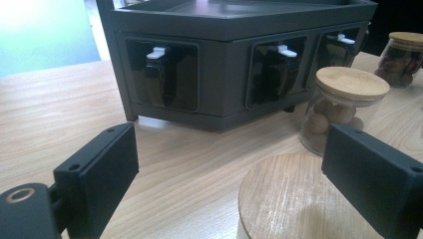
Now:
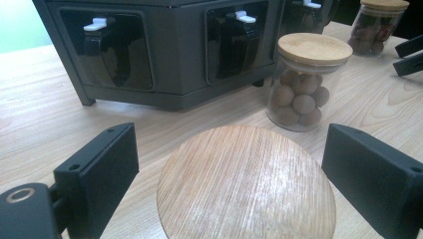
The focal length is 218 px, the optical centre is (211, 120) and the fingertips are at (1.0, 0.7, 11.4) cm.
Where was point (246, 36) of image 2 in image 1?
[287, 68]
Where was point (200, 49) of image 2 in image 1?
[243, 77]
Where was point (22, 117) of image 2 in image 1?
[75, 128]
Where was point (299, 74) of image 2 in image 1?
[334, 104]
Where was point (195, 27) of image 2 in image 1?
[241, 58]
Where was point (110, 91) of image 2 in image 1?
[156, 109]
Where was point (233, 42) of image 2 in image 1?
[273, 71]
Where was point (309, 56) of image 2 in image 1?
[348, 90]
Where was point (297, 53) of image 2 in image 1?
[336, 86]
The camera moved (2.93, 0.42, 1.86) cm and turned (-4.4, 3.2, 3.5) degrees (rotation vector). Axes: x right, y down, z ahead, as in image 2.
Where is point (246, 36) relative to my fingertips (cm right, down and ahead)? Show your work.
Same point in image 1: (287, 68)
Lens distortion: small
Corrected for the turn = (287, 68) rotated by (4.4, -3.2, -3.5) degrees = (271, 47)
Parallax in x = 271 − 246 = 25 px
Pixels from centre = 271 − 211 = 60 px
Depth = (focal length × move right − pixels from centre × move ahead) ÷ parallax = (218 × 2.93 − 60 × 1.86) ÷ 25 = (638.74 − 111.6) ÷ 25 = 527.14 ÷ 25 = 21.1 cm
Right of the camera = (x − centre x) × depth ÷ focal length = (246 − 211) × 21.1 ÷ 218 = 3.4 cm
Down from the camera = (y − centre y) × depth ÷ focal length = (36 − 120) × 21.1 ÷ 218 = -8.1 cm
From the fingertips = (right, down, depth) − fingertips = (3.4, -8.1, 21.1) − (1.0, 0.7, 11.4) = (2.4, -8.8, 9.7) cm
Would the fingertips close on that exact spot? no
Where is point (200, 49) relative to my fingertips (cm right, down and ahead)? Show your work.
Same point in image 1: (243, 77)
Lens distortion: small
Corrected for the turn = (243, 77) rotated by (4.4, -3.2, -3.5) degrees = (228, 58)
Parallax in x = 228 − 200 = 28 px
Pixels from centre = 228 − 211 = 17 px
Depth = (focal length × move right − pixels from centre × move ahead) ÷ parallax = (218 × 2.93 − 17 × 1.86) ÷ 28 = (638.74 − 31.62) ÷ 28 = 607.12 ÷ 28 = 21.7 cm
Right of the camera = (x − centre x) × depth ÷ focal length = (200 − 211) × 21.7 ÷ 218 = -1.1 cm
Down from the camera = (y − centre y) × depth ÷ focal length = (49 − 120) × 21.7 ÷ 218 = -7.1 cm
From the fingertips = (right, down, depth) − fingertips = (-1.1, -7.1, 21.7) − (1.0, 0.7, 11.4) = (-2.1, -7.8, 10.3) cm
Would the fingertips close on that exact spot? no
